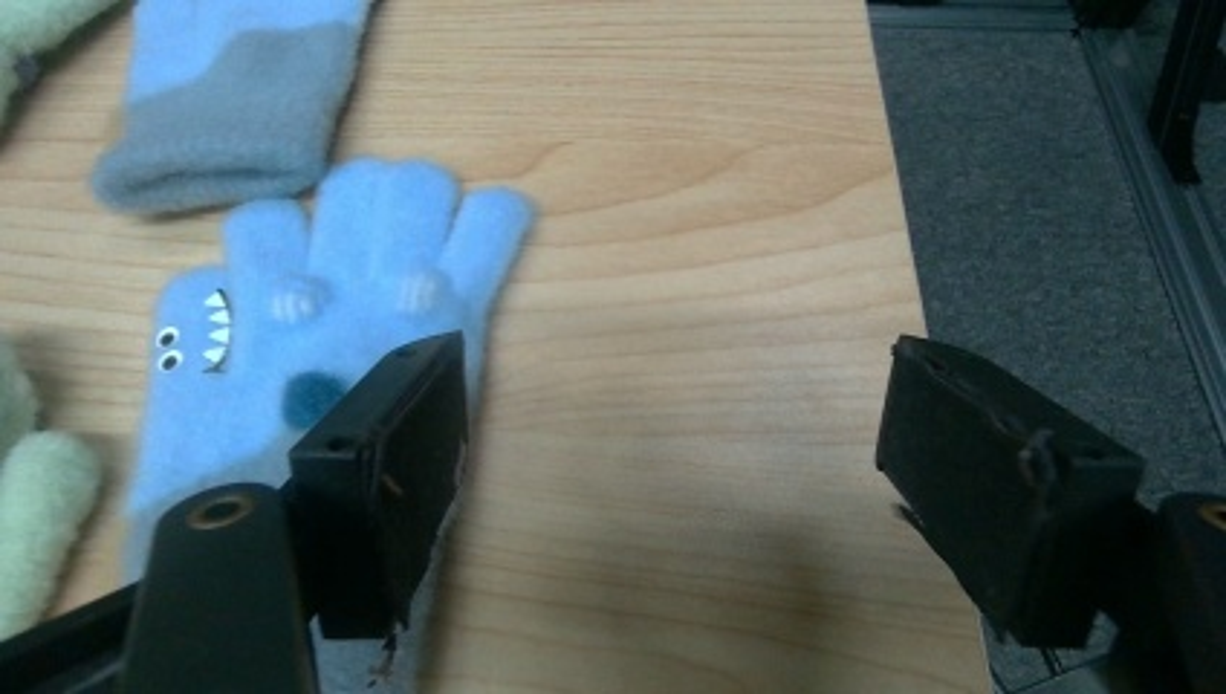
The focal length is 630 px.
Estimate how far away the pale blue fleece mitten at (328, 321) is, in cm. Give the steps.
Actual span: about 9.6 cm
Endpoints: (144, 413), (530, 222)
Span in the image = sqrt((530 - 144)^2 + (413 - 222)^2) = 431 px
Distance = focal length * actual span / span in the image = 630 * 9.6 / 431 = 14.0 cm
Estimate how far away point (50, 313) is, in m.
0.160
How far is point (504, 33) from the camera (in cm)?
20.1
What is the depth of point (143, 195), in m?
0.159
